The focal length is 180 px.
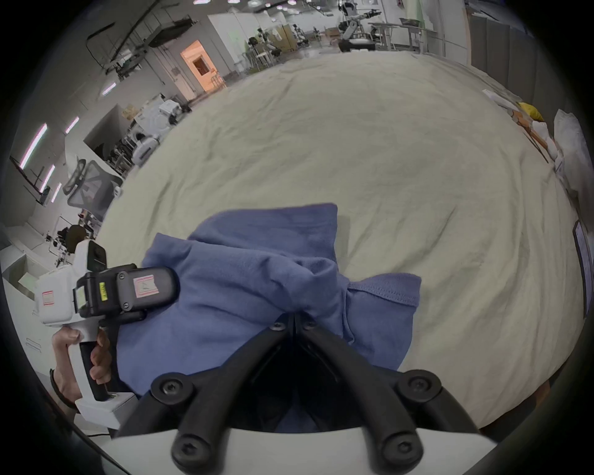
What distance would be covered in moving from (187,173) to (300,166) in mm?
239

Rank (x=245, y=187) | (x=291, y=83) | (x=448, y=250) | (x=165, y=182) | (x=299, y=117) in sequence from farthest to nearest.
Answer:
(x=291, y=83) > (x=165, y=182) > (x=299, y=117) > (x=245, y=187) > (x=448, y=250)

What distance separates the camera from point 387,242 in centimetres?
12.4

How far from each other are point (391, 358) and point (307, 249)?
0.102 m

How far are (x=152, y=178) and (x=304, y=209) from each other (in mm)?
523

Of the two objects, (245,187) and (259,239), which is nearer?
(259,239)

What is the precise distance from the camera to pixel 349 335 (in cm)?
10.0

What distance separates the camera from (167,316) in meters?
0.129

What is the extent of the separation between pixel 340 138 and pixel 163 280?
0.821ft

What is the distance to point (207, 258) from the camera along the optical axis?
13.3 cm

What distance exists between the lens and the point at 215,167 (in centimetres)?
24.9

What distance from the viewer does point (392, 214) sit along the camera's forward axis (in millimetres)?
131

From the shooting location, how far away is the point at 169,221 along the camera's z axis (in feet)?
0.767

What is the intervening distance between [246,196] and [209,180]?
9.9 cm

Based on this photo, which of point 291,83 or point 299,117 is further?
point 291,83

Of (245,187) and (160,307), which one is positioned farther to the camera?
(245,187)

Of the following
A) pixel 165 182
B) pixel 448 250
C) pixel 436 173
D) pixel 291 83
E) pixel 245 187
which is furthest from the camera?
pixel 291 83

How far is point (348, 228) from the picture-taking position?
0.455ft

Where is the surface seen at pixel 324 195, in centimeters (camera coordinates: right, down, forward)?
(2.5, -3.9, 15.9)

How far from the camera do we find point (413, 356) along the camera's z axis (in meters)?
0.088

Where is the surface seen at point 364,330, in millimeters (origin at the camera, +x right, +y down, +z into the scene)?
(44, 60, 98)

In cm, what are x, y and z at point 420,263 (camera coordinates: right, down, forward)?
(9.2, 1.9, 11.0)

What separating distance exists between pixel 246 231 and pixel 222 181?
0.119 m
